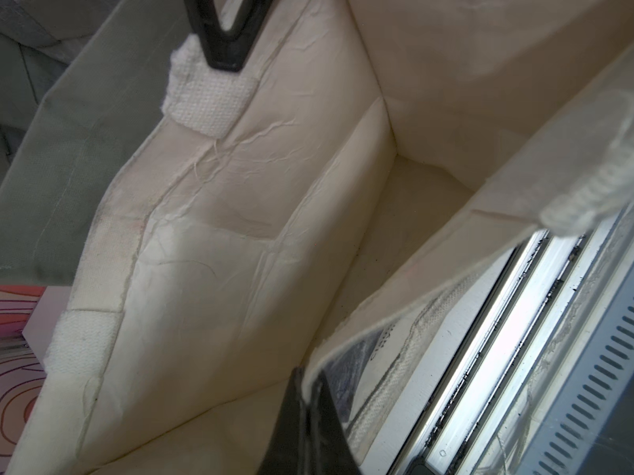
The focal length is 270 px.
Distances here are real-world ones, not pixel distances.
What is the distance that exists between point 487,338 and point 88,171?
0.413 meters

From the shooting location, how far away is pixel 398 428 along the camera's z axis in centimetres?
33.2

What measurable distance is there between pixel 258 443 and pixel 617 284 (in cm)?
38.7

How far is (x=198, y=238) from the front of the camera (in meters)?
0.158

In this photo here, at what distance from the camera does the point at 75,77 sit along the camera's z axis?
151 millimetres

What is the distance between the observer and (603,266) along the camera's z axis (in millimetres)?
302

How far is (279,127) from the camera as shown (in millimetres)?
148

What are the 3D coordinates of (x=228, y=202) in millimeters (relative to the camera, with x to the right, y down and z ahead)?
(-54, -20, 159)

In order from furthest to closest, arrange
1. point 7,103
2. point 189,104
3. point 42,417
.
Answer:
point 7,103 → point 42,417 → point 189,104

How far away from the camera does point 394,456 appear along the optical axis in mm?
329

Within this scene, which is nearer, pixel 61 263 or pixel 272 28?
pixel 272 28

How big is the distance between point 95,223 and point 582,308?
0.434 metres

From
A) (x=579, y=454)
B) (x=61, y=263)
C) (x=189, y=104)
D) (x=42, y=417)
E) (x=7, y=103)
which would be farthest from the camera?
(x=579, y=454)

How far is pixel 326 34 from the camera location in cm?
13.3

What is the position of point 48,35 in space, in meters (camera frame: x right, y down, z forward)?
(-0.230, -0.162, 0.214)

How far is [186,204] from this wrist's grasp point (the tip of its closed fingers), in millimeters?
103

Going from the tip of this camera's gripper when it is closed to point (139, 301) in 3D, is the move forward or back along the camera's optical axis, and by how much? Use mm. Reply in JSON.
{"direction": "forward", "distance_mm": 46}

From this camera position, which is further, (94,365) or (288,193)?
(288,193)

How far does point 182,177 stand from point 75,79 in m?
0.103

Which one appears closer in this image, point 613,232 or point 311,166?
point 311,166

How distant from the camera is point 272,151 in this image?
0.508 feet

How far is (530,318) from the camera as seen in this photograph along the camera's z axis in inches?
12.33

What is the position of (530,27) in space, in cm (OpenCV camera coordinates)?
(7.7, -7.2, 9.9)

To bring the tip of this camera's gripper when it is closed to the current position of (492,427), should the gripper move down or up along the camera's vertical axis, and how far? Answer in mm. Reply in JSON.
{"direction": "down", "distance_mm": 148}

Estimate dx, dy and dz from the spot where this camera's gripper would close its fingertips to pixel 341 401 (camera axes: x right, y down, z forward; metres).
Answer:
(0.022, 0.065, 0.104)

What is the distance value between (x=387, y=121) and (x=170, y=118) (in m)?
0.179

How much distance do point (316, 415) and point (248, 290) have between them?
0.513ft
